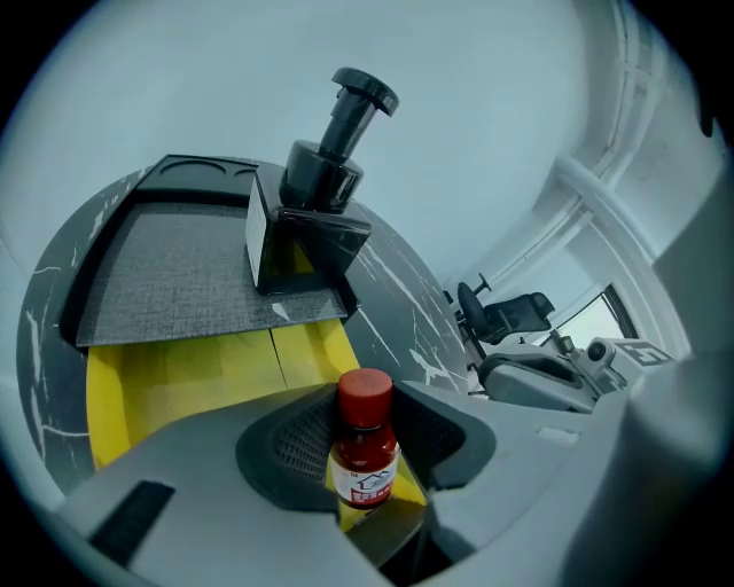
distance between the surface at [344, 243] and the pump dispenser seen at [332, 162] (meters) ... 0.049
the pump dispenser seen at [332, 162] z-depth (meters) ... 0.073
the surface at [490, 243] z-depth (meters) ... 1.626
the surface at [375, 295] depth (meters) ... 0.287
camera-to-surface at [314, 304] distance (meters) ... 0.133
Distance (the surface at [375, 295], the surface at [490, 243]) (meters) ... 1.994
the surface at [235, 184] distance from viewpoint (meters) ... 0.149
